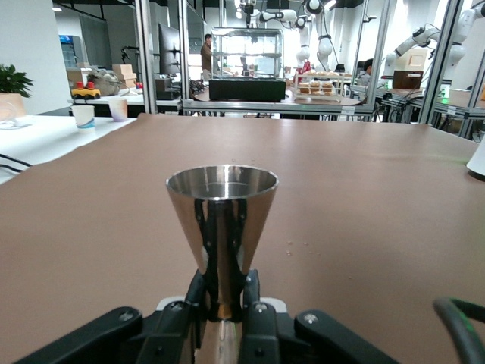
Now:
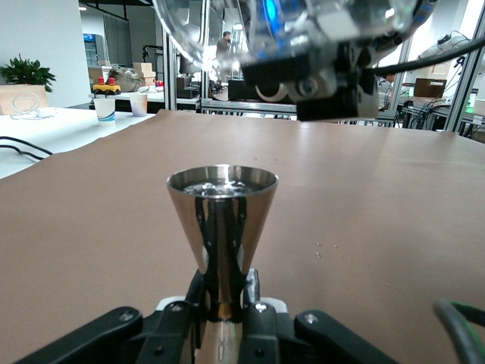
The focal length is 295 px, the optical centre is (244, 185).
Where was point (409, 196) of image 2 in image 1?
[382, 190]
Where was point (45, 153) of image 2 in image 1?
[24, 165]
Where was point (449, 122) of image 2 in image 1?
[423, 114]
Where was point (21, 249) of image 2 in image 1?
[2, 265]
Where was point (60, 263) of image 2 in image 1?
[41, 277]
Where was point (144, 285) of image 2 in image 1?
[125, 293]
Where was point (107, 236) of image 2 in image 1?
[89, 247]
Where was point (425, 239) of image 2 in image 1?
[394, 232]
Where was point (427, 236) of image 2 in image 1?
[395, 229]
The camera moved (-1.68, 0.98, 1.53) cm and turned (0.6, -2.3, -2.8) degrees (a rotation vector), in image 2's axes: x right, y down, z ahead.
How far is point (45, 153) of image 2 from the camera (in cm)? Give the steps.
In image 1: (24, 165)
Lens distortion: small
Without the rotation = (24, 165) rotated by (-0.6, 2.3, 2.8) degrees = (43, 158)
Parallax in y = 158 − 153 = 5 px, too small to triangulate
Estimated depth ≈ 62.3 cm
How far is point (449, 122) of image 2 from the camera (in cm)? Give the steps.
In image 1: (423, 114)
Lens distortion: small
Without the rotation = (423, 114) rotated by (-0.6, 2.3, 2.8) degrees = (442, 125)
Parallax in x = 442 − 449 = -7 px, too small to triangulate
Estimated depth ≈ 118.2 cm
